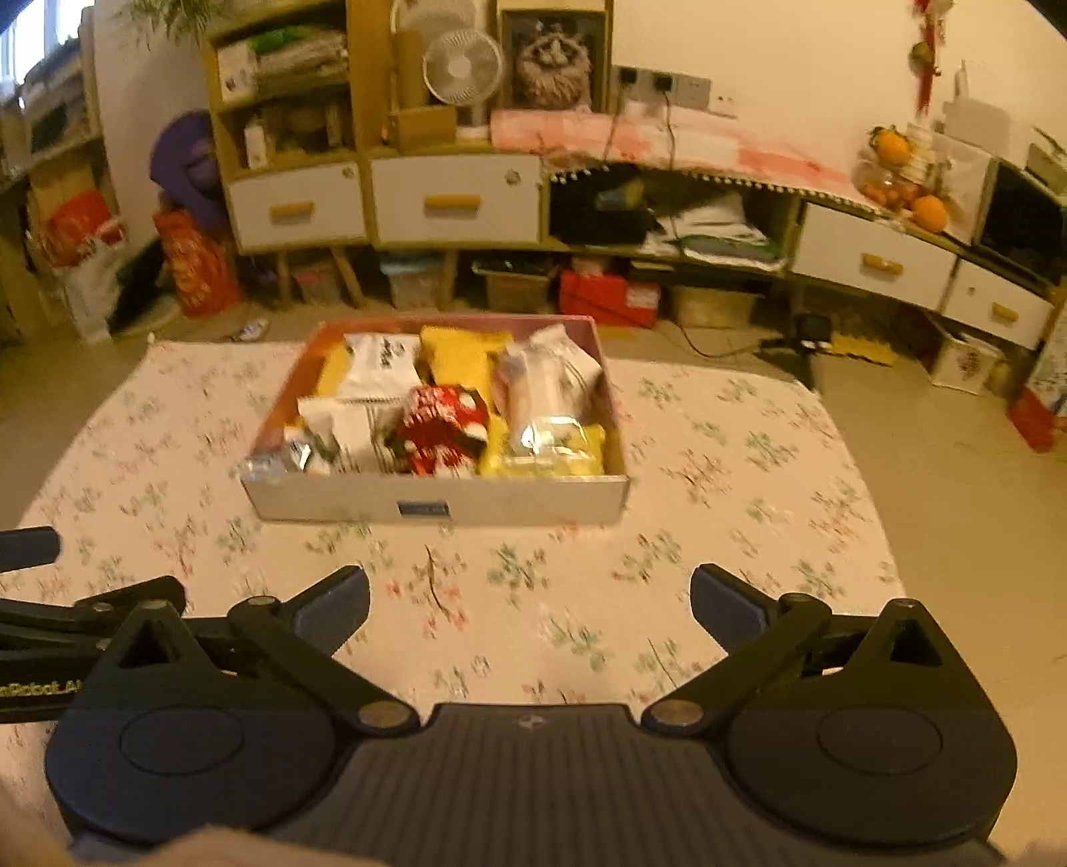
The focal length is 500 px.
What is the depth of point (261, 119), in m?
0.84
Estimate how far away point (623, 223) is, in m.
0.93
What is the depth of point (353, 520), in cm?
31.0
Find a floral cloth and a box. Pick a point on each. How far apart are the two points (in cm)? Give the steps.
Floral cloth: at (746, 479), depth ≈ 35.2 cm
Box: at (609, 299), depth ≈ 107.8 cm
Difference across the image ≈ 37.0 cm
Depth difference = 107.8 - 35.2 = 72.6 cm
Straight-line distance = √(difference across the image² + depth difference²) = √(37.0² + 72.6²) = 81.5 cm
